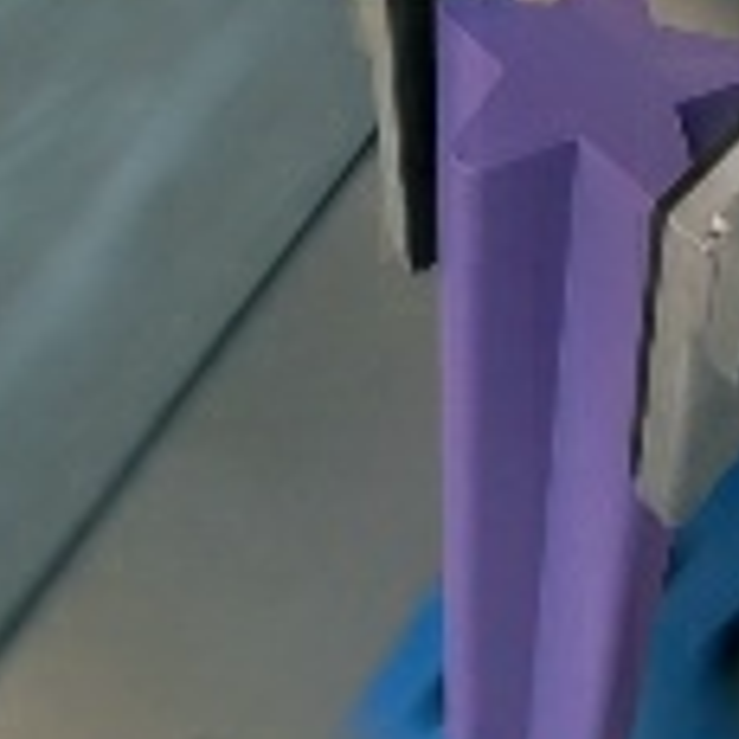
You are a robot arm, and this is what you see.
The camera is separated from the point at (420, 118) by 14.7 cm.
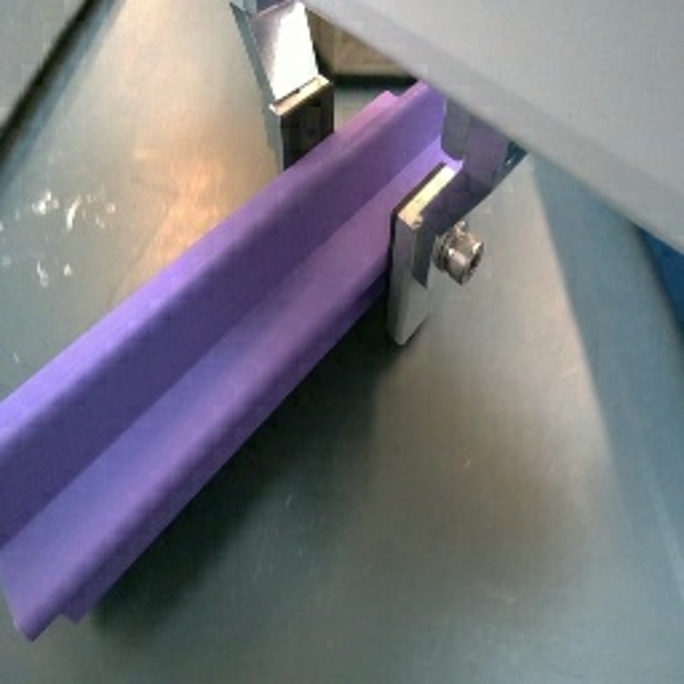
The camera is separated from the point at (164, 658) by 10.2 cm.
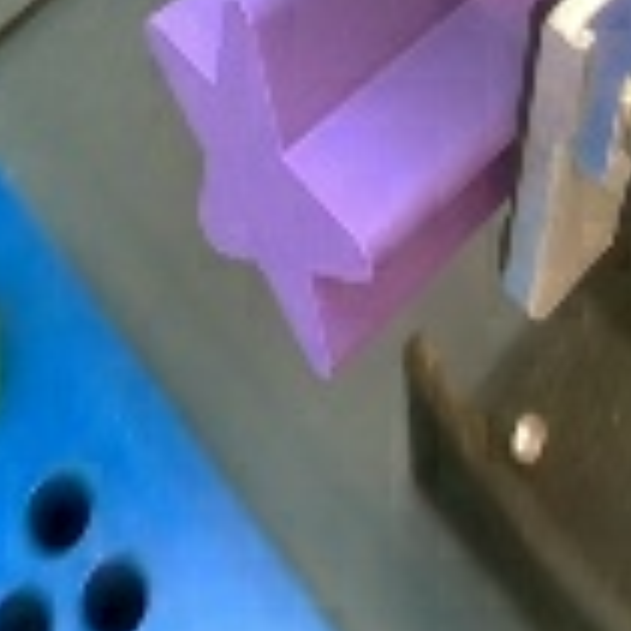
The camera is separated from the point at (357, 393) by 32.4 cm.
